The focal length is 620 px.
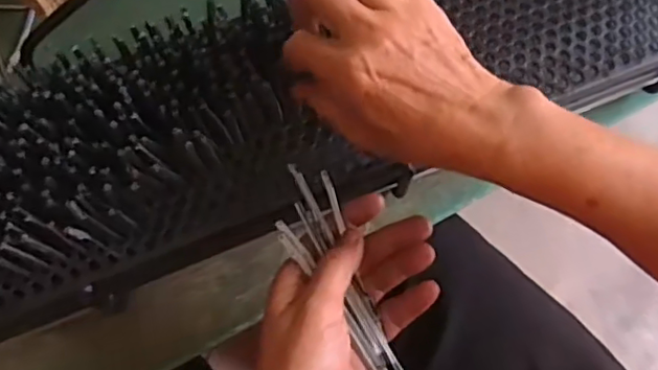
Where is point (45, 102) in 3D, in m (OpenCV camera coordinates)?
(-0.169, -0.050, 0.361)

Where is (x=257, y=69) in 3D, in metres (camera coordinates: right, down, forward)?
(-0.044, -0.071, 0.369)

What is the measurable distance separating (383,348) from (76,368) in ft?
0.758

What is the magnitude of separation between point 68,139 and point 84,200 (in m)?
0.037

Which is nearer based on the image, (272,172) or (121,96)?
(121,96)

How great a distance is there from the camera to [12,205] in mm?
348

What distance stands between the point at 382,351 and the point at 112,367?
210 mm

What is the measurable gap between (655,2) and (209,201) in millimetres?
332

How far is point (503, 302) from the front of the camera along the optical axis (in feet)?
1.608

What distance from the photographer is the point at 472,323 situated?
0.478 m

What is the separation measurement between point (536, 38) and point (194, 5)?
0.958 feet

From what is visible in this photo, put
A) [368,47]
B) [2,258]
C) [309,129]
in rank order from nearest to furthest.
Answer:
[368,47]
[2,258]
[309,129]

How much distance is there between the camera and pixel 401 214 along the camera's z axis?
1.528 ft

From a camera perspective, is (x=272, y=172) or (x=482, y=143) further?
(x=272, y=172)

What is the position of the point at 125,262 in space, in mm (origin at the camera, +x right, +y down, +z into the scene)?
(-126, 46, 389)

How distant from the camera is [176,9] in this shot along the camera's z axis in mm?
521

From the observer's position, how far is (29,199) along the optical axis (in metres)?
0.348

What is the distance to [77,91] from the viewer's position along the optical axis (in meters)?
0.360

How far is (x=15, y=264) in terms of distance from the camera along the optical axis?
35.9cm

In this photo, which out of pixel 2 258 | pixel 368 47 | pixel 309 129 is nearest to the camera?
pixel 368 47

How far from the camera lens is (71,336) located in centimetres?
45.4

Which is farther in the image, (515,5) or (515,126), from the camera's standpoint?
(515,5)

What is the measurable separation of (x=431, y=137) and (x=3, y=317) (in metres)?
0.287
